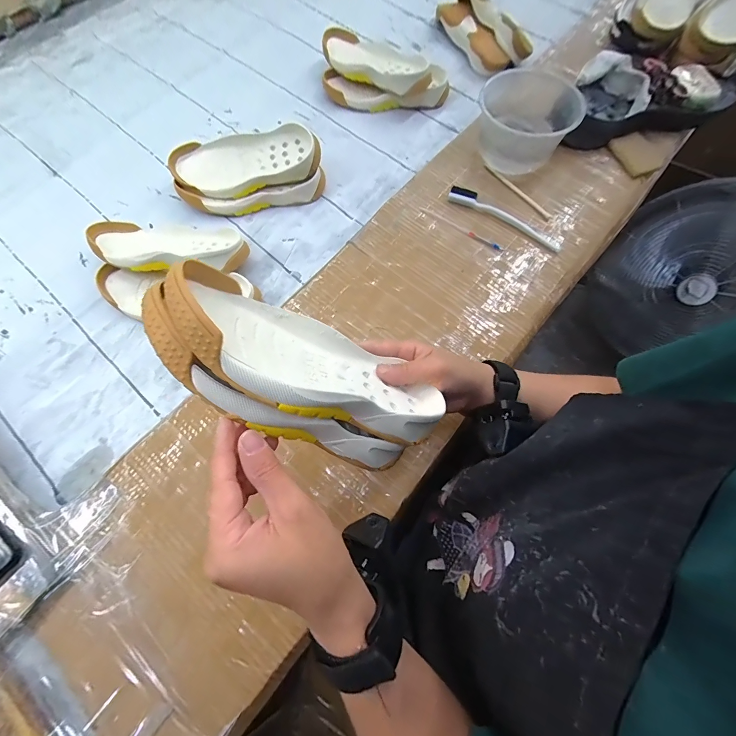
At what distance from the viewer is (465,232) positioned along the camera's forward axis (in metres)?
0.492

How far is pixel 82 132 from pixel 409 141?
56.0 centimetres

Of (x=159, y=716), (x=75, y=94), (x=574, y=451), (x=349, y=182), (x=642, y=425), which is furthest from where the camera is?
(x=75, y=94)

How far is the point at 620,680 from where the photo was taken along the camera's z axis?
153 mm

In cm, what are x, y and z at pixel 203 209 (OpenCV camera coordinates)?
(-24.6, -23.7, 53.2)

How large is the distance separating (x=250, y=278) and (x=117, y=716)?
1.575ft

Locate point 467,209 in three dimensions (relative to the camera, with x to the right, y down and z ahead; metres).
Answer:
(0.141, -0.224, 0.504)

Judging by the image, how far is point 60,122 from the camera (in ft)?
2.034

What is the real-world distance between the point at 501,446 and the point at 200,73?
2.739ft

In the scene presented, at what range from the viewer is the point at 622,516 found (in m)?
0.193

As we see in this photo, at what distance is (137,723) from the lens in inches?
12.19

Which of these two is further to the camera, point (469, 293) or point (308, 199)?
point (308, 199)

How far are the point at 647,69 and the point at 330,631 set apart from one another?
31.38 inches

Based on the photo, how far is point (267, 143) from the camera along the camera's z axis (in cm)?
53.3

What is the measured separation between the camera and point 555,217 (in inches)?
19.88

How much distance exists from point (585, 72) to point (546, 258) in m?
0.330

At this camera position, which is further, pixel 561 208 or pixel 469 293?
pixel 561 208

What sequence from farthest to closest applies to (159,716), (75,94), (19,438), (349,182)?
(75,94)
(349,182)
(19,438)
(159,716)

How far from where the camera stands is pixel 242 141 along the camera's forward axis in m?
0.535

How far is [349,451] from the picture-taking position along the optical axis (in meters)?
0.262

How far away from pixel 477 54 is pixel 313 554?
852 millimetres

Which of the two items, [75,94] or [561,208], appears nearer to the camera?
[561,208]

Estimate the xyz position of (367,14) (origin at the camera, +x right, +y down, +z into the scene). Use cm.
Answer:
(-0.1, -73.5, 74.1)
